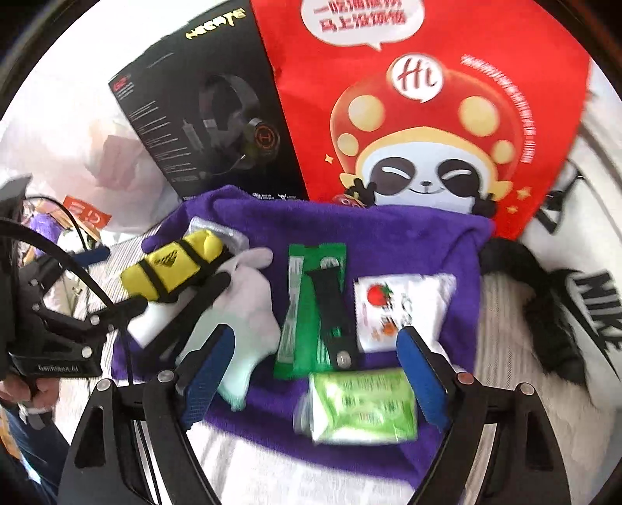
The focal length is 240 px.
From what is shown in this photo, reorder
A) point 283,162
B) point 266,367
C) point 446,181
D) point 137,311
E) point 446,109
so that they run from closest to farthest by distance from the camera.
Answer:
point 446,109 → point 137,311 → point 446,181 → point 266,367 → point 283,162

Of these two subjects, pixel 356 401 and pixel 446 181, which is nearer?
pixel 356 401

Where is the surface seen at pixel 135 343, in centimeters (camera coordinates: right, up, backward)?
(-18.5, -8.2, -18.4)

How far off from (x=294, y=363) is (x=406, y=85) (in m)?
0.213

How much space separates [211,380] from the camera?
0.079 m

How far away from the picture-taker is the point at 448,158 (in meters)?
0.143

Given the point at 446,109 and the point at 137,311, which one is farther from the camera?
the point at 137,311

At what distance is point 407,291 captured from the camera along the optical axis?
0.635 ft

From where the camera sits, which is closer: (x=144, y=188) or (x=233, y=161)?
(x=233, y=161)

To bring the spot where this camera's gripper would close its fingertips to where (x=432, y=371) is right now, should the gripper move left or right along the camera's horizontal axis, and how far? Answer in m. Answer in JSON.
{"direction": "right", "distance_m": 0.041}

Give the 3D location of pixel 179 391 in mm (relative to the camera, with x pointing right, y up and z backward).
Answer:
(-45, -42, -61)

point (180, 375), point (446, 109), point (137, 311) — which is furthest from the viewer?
point (137, 311)

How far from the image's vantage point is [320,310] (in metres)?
0.193

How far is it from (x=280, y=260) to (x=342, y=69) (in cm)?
17.8

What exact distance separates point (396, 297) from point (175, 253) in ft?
0.679

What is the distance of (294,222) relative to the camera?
9.23 inches

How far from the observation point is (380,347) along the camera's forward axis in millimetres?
176

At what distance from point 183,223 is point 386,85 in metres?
0.262

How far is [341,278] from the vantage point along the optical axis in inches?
8.23

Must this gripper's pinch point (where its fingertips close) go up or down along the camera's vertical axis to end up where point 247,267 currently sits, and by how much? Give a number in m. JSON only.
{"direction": "up", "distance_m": 0.034}

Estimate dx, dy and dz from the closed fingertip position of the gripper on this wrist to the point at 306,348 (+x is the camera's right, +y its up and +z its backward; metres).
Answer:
(-0.009, -0.029, -0.050)

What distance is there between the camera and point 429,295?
0.544ft

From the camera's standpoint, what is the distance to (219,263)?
0.688 feet

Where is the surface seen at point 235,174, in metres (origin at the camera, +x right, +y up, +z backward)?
(-0.089, 0.100, -0.242)

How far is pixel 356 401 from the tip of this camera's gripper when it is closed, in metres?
0.061

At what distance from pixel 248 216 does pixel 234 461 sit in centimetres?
24.5

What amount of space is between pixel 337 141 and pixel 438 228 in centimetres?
10.8
